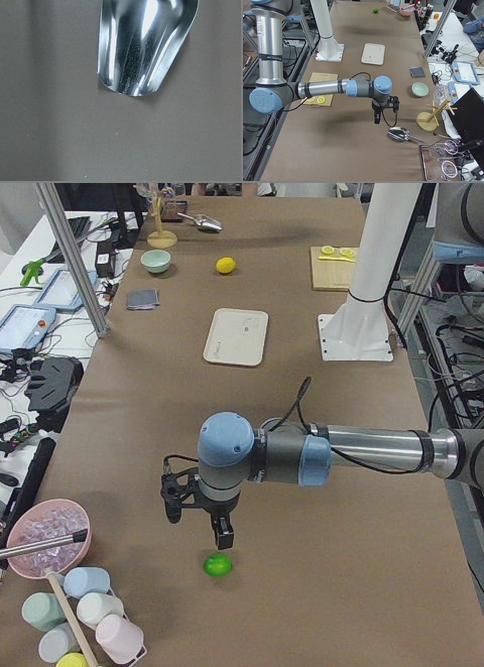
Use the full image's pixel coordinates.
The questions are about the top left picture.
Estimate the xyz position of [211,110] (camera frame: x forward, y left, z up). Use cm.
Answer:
(36.4, -10.2, -2.3)

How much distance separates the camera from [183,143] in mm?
360

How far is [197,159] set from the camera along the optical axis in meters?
0.360

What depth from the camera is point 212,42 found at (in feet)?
1.209

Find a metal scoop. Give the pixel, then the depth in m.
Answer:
(146, 24), 0.342 m

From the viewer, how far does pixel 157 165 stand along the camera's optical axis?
1.169 ft

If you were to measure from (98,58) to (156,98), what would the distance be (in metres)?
0.080

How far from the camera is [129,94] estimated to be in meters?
0.349

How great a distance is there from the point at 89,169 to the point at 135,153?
0.183ft

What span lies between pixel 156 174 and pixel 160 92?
94mm

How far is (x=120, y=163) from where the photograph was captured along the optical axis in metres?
0.354

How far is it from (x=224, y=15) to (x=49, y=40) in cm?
19.9

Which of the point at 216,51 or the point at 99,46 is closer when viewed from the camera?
the point at 99,46

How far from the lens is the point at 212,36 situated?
369 millimetres

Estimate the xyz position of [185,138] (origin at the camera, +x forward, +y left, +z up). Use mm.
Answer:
(360, -74, -55)

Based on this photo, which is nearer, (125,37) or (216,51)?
(125,37)

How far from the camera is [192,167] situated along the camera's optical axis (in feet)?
1.178
